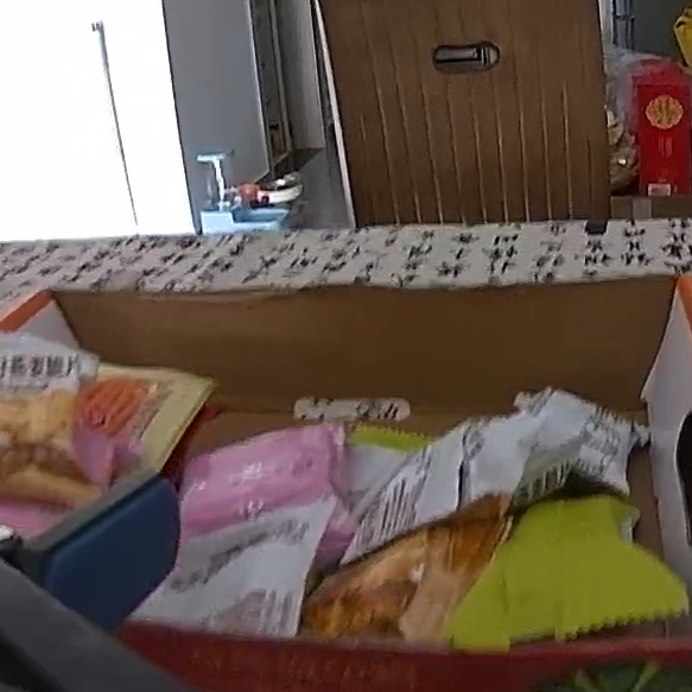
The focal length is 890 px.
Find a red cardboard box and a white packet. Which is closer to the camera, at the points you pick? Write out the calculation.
Red cardboard box: pixel (660, 90), depth ≈ 190.9 cm
White packet: pixel (469, 465), depth ≈ 26.8 cm
Comparison: 26.8 < 190.9
Closer: white packet
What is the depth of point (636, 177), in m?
1.84
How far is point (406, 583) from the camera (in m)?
0.23
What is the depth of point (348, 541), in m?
0.28
